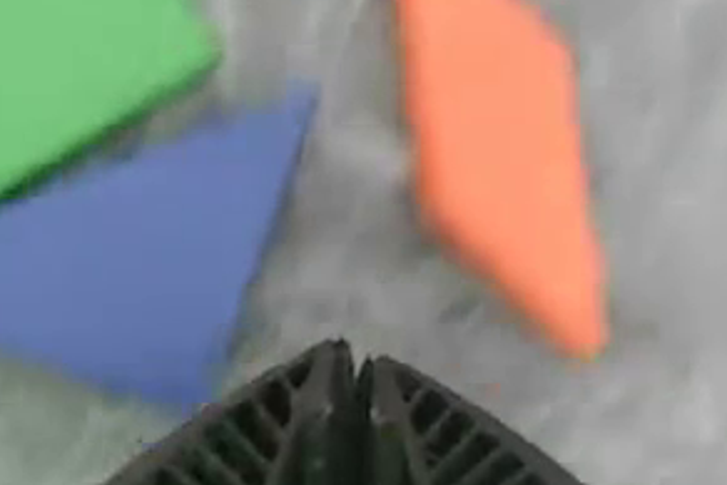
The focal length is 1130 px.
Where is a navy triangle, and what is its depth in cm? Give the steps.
Pixel: (100, 259)
Edges: (68, 178), (164, 402)
Span in the image = √((164 - 68)² + (402 - 178)²) = 244 px
Physical span ≈ 3.1 cm
Distance from the camera = focal length · physical span / span in the image = 1130 · 3.1 / 244 = 14.4 cm
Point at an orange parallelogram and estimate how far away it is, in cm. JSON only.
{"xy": [496, 118], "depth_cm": 17.3}
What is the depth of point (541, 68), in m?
0.178
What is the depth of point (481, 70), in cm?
17.3
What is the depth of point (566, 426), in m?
0.177
